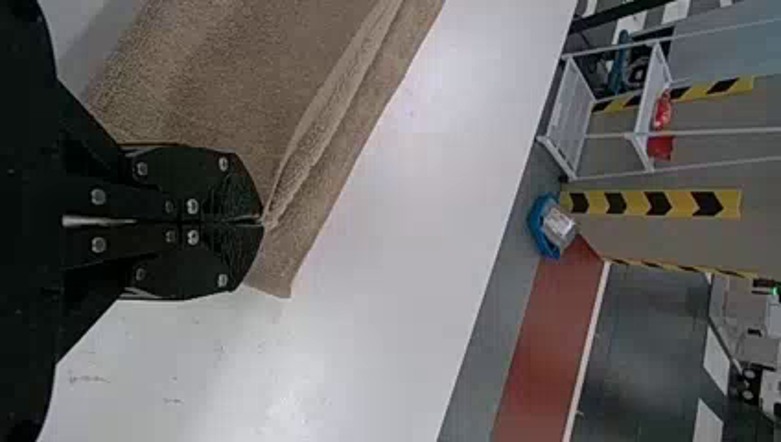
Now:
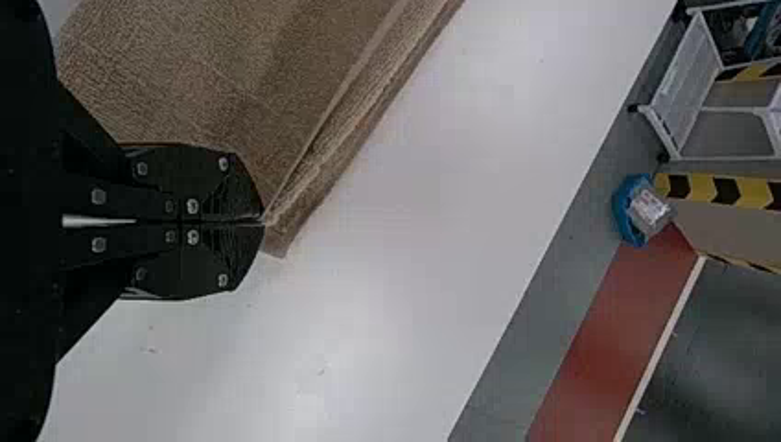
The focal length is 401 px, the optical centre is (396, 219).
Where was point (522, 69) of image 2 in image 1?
[456, 121]
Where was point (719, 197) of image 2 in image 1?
[611, 209]
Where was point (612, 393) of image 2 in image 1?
[554, 399]
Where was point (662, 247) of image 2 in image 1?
[574, 257]
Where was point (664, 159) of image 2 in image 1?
[564, 180]
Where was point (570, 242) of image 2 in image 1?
[497, 263]
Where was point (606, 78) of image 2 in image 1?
[518, 123]
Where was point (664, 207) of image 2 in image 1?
[570, 221]
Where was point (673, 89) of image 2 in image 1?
[561, 121]
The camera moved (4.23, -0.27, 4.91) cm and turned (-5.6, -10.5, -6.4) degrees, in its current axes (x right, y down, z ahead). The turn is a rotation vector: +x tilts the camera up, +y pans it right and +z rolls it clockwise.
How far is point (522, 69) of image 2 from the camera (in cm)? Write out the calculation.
Same point in image 1: (456, 121)
Lens distortion: small
Corrected for the turn = (456, 121) rotated by (5.6, 10.5, 6.4) degrees = (551, 85)
Disparity in x = 551 - 522 = 29 px
Pixels from centre = 551 - 396 = 155 px
Depth = (focal length * move right - pixels from centre * move ahead) / disparity = (401 * 4.23 - 155 * 4.91) / 29 = (1696.23 - 761.05) / 29 = 935.18 / 29 = 32.2 cm
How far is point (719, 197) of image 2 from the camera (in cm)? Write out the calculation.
Same point in image 1: (611, 209)
Lens distortion: small
Corrected for the turn = (611, 209) rotated by (5.6, 10.5, 6.4) degrees = (721, 198)
Disparity in x = 721 - 719 = 2 px, too small to triangulate
Depth ≈ 176.7 cm
